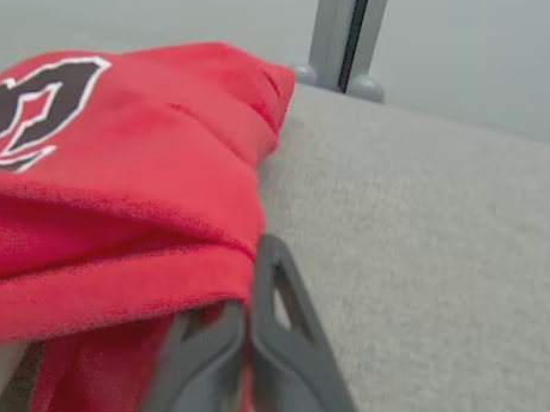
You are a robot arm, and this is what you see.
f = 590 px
(1) How far is the surface at (53, 91) from where the picture was taken?
Solution: 7.0 inches.
(2) closest to cam between the surface at (368, 108) and the surface at (518, 365)?
Solution: The surface at (518, 365).
(3) Which one is closer to the lens, the surface at (475, 114) or the surface at (278, 149), in this image?
Solution: The surface at (278, 149).
(4) Now find how far the surface at (518, 365) is from the surface at (212, 1).
Solution: 20.7 inches.
(5) what depth is the surface at (425, 213) at
Solution: 9.5 inches.
